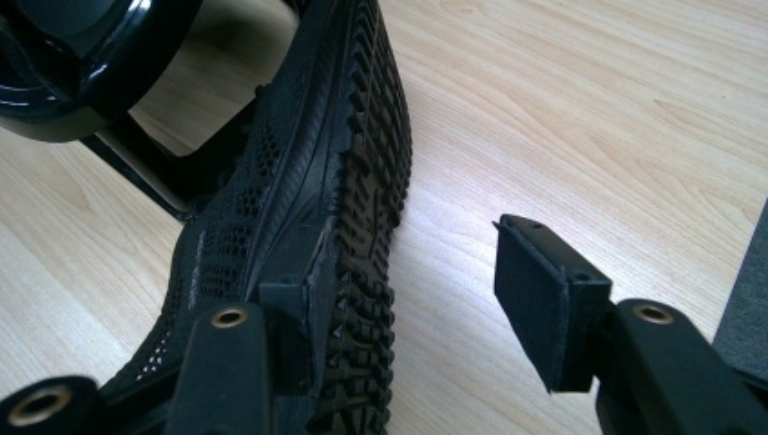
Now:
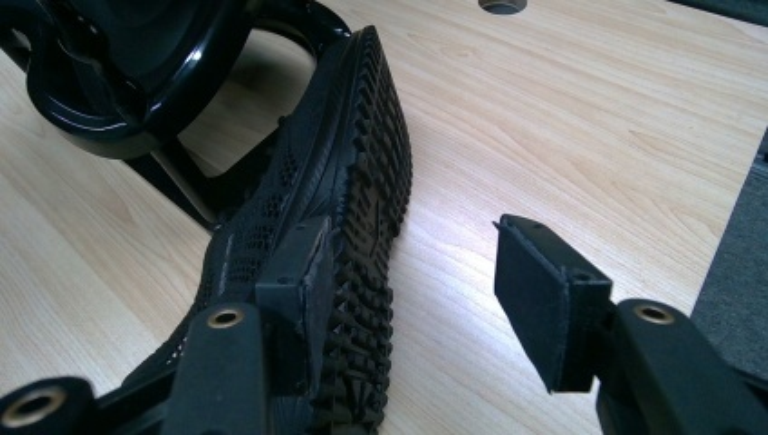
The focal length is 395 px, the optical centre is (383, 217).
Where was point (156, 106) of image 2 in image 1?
[95, 73]
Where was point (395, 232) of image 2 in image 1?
[396, 222]
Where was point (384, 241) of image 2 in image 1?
[384, 236]
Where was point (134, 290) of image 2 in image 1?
[95, 291]
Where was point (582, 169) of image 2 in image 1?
[602, 145]
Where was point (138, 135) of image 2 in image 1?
[76, 111]
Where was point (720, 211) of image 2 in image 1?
[755, 193]
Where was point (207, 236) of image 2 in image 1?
[178, 226]
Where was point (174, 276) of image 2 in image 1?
[141, 272]
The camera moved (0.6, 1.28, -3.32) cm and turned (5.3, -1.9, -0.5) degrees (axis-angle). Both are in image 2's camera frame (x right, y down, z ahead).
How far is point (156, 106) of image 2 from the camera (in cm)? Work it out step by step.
Match in image 1: (95, 73)
Lens distortion: small
Without the rotation = (95, 73) rotated by (-5.3, 1.9, 0.5) degrees = (123, 114)
Disparity in x = 123 − 156 = -33 px
Pixels from centre = 123 − 383 = -260 px
Depth = (focal length × move right − pixels from centre × move ahead) / disparity = (395 × 0.6 − (-260) × (-3.32)) / (-33) = (237 − 863.2) / (-33) = -626.2 / (-33) = 19.0 cm
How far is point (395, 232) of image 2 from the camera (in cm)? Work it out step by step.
Match in image 1: (396, 222)
Lens distortion: small
Without the rotation = (396, 222) rotated by (-5.3, 1.9, 0.5) degrees = (409, 259)
Disparity in y = 259 − 232 = 27 px
Pixels from centre = 259 − 217 = 42 px
Depth = (focal length × move down − pixels from centre × move ahead) / disparity = (395 × 1.28 − 42 × (-3.32)) / 27 = (505.6 − (-139.44)) / 27 = 645.04 / 27 = 23.9 cm
